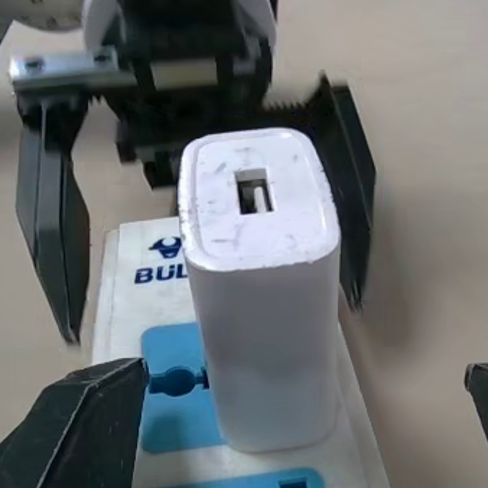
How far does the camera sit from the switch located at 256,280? 0.09m
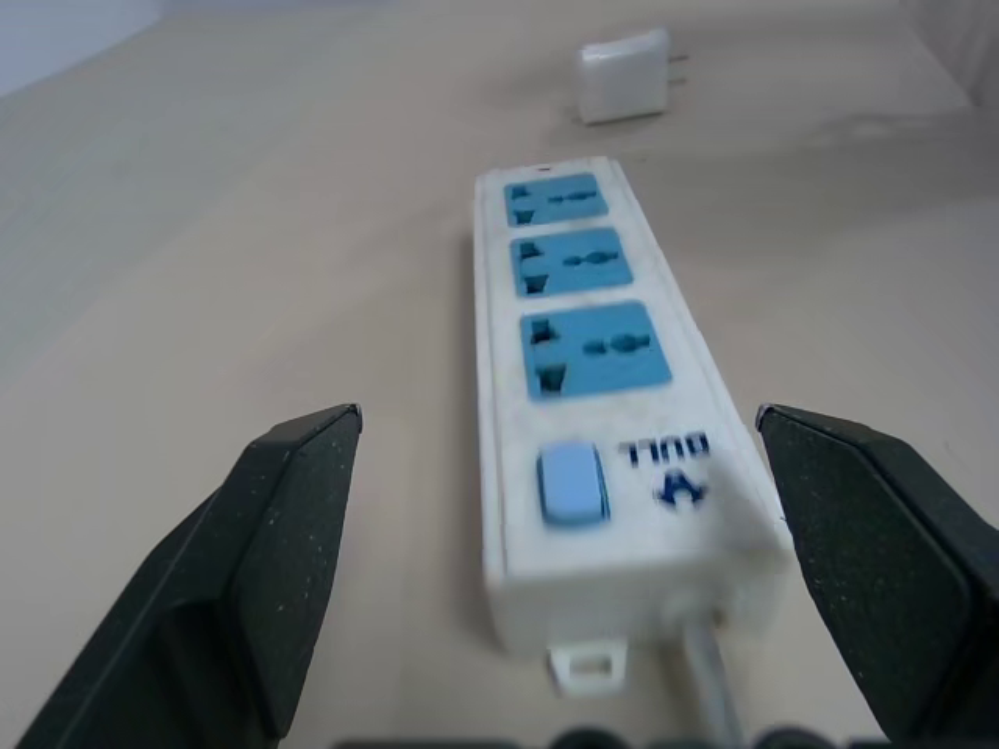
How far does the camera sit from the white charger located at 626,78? 0.31m
